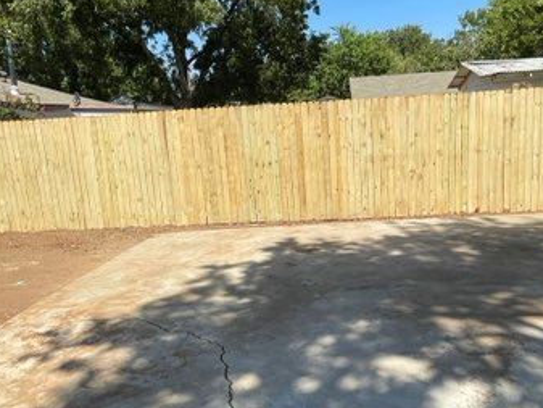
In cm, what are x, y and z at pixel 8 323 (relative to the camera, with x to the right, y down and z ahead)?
(-227, 104, 501)

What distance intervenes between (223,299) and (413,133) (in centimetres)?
449

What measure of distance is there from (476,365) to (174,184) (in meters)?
6.54

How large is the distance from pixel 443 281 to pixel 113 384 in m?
2.97

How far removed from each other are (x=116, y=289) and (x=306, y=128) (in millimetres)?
3989

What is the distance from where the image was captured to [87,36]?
69.0 ft

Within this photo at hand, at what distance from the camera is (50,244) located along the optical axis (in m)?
8.67

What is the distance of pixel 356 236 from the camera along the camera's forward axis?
7.33 metres

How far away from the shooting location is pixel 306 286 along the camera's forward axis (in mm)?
5197

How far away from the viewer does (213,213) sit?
903 cm

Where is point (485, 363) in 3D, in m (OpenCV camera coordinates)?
(1.27, 0.95, 3.26)

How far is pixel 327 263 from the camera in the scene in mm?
5982

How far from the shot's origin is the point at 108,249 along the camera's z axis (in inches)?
315

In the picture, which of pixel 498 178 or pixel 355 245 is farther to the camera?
pixel 498 178

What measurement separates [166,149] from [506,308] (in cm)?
609

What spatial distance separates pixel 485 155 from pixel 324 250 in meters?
3.19

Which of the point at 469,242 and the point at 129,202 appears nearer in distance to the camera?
the point at 469,242

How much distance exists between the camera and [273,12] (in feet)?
68.1

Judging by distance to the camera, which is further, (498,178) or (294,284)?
(498,178)

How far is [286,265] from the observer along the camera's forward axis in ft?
19.9

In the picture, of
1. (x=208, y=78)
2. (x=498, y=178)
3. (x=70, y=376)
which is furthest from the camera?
(x=208, y=78)

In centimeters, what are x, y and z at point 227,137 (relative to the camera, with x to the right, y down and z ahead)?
(-65, -100, 878)

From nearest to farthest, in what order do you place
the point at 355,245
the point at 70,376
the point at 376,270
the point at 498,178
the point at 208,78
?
1. the point at 70,376
2. the point at 376,270
3. the point at 355,245
4. the point at 498,178
5. the point at 208,78
